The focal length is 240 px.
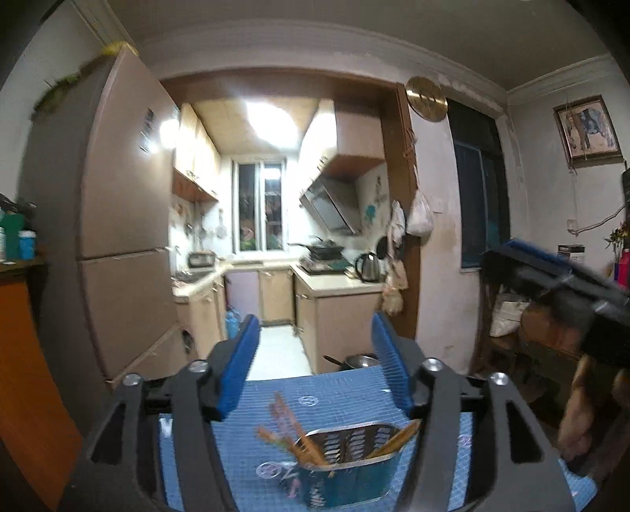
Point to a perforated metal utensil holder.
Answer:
(347, 469)

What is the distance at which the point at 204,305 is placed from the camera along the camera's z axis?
1683 mm

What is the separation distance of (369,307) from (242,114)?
2.074 meters

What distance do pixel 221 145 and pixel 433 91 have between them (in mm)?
2520

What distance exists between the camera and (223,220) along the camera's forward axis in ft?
10.348

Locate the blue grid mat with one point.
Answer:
[339, 398]

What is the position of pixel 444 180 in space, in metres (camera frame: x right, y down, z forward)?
(0.822, -0.515, 1.338)

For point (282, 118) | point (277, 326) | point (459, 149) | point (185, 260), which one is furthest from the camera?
point (277, 326)

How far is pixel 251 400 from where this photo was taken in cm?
54.1

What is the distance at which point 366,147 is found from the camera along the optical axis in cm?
151.0

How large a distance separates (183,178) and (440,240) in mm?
2004

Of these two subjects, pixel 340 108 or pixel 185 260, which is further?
pixel 185 260

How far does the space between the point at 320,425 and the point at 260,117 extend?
251.0 cm

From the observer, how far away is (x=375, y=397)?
0.536 m

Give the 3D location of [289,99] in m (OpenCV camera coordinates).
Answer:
(-0.233, -1.421, 1.776)

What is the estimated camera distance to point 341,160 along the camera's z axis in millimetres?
1613

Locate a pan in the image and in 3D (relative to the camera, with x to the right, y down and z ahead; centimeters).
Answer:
[354, 360], at (26.7, 68.9, 155.8)

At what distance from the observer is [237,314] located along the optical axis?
2689mm

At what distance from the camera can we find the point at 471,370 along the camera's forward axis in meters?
1.496

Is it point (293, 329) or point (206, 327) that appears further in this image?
point (293, 329)
